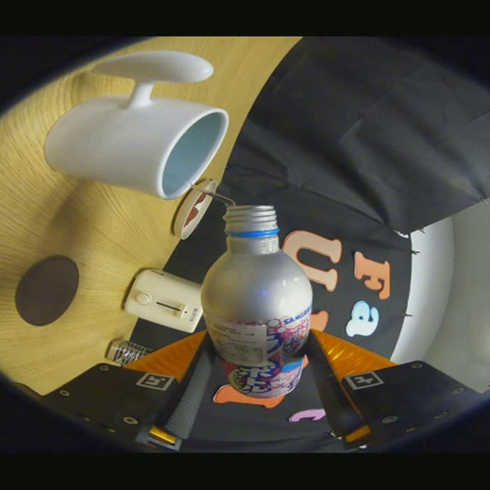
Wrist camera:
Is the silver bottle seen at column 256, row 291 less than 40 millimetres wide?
Nope
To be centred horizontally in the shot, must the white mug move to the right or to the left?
right
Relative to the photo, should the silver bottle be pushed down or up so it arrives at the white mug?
up
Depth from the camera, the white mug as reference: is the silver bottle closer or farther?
farther
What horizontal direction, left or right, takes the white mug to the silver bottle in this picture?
right
